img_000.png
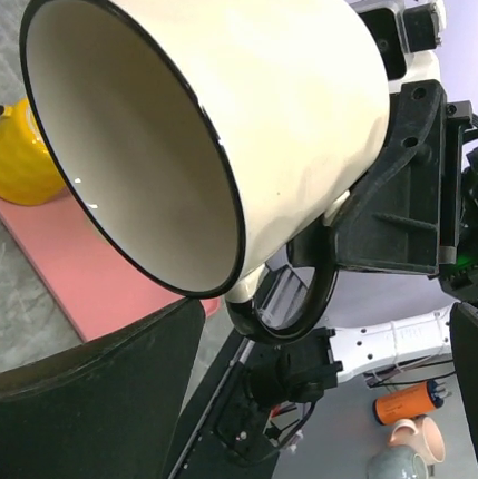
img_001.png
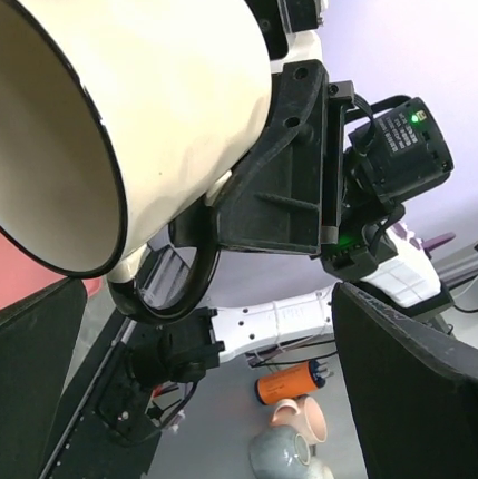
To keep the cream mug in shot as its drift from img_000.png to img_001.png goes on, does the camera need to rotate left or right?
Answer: Left
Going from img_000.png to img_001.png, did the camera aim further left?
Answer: No
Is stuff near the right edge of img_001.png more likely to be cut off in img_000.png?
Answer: Yes
